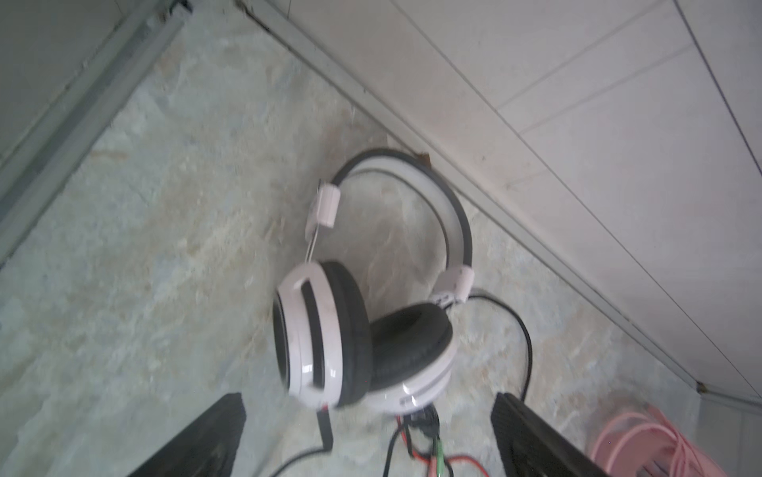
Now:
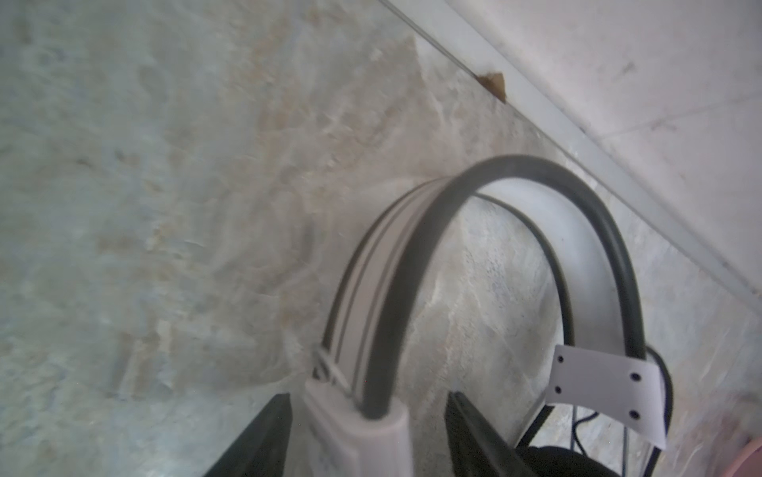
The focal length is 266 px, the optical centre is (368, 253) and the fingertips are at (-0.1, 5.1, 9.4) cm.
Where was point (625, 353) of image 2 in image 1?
[462, 263]
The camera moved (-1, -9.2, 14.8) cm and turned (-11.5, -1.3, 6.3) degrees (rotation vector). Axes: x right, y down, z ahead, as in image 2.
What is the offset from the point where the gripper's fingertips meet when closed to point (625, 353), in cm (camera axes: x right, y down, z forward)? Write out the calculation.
In image 1: (462, 263)
Lens distortion: small
With the camera's turn undone = (462, 263) rotated by (11.5, 1.3, -6.3) degrees = (468, 198)
Disparity in x = 468 - 625 = -157 px
Pixels from centre = 468 - 368 = 100 px
Depth = (focal length · move right - pixels from centre · move ahead) / disparity = (266 · (-1) - 100 · 14.8) / (-157) = (-266 - 1480) / (-157) = -1746 / (-157) = 11.1 cm
Right of the camera ≈ 10.8 cm
Down from the camera ≈ 3.9 cm
Offset = (right, down, depth) - fingertips = (10.8, 3.9, 11.1) - (-0.1, 5.1, 9.4) = (10.9, -1.2, 1.7) cm
Between the fingers? no
